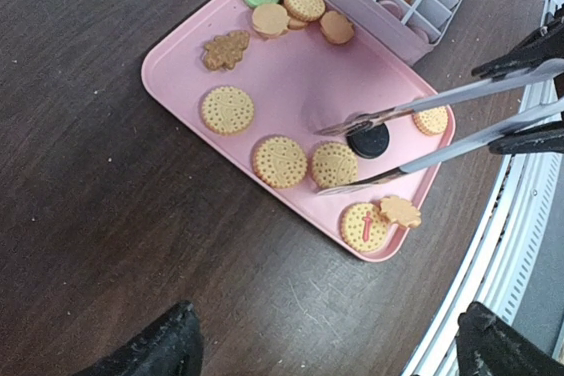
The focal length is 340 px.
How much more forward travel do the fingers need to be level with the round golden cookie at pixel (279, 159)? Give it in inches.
That'd be 8.1 inches.
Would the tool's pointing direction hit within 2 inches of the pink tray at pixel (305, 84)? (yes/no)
Yes.
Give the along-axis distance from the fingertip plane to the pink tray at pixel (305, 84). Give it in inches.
Approx. 10.8 inches.
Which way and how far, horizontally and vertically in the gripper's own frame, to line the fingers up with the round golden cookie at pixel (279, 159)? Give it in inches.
Move 1.8 inches left and 1.7 inches down.
